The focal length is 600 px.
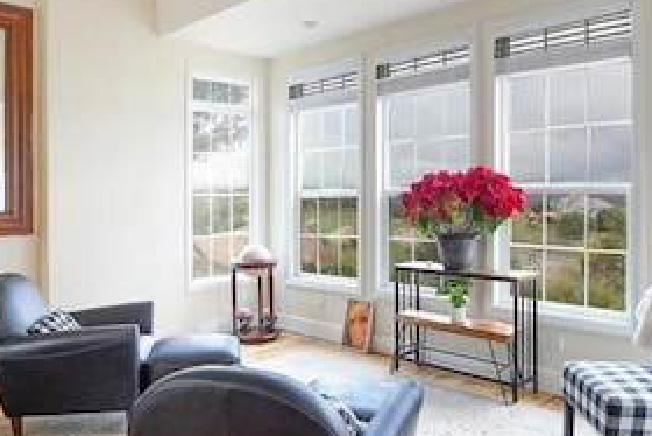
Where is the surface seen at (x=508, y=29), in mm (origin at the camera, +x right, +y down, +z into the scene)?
(1200, -1237, 3857)

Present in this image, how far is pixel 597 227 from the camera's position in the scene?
3.59m

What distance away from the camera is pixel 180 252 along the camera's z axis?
5.08 m

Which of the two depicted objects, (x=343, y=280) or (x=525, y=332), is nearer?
(x=525, y=332)

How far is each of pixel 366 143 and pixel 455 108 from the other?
802 mm

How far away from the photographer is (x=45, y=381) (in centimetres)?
306

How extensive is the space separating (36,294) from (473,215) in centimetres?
265

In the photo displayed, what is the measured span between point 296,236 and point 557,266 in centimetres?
250

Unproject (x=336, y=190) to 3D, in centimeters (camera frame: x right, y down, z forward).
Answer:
(10, -25, 519)

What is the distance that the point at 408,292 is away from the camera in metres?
4.60

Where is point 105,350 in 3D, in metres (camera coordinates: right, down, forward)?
(-1.10, 0.66, 3.07)

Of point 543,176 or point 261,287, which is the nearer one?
point 543,176

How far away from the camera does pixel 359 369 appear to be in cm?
428

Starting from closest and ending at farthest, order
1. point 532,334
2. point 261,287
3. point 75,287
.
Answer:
1. point 532,334
2. point 75,287
3. point 261,287

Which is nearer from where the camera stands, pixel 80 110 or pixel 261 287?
pixel 80 110

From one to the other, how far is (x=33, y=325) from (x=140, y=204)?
175cm

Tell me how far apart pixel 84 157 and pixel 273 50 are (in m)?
1.89

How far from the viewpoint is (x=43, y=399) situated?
3.09 meters

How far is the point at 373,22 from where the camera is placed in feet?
14.9

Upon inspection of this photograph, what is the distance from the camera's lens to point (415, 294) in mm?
4438

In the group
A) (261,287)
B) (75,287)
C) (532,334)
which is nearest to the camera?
(532,334)

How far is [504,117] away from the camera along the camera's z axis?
4.01 m

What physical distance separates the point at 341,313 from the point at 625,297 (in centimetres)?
232
